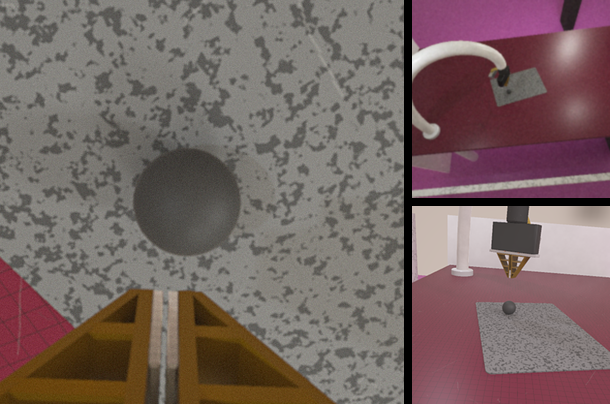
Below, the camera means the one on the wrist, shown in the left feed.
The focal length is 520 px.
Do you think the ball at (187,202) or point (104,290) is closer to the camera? the ball at (187,202)
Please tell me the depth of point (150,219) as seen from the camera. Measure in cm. 14.5 centimetres
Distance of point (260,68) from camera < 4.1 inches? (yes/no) no
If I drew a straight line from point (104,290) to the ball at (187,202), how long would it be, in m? 0.069 metres
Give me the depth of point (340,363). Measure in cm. 21.2 centimetres
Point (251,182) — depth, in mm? 173 millimetres
